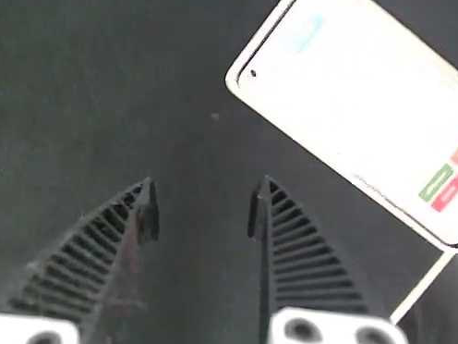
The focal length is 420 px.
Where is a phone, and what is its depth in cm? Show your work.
Position in the image: (369, 103)
Edges: (339, 172), (432, 50)
Size in pixels = sqrt((432 - 339)^2 + (172 - 50)^2) = 153 px
Actual size ≈ 8.0 cm
Distance from the camera = focal length * actual size / size in pixels = 420 * 8.0 / 153 = 22.0 cm
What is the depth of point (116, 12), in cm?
22.1
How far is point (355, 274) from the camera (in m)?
0.092
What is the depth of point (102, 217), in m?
0.111
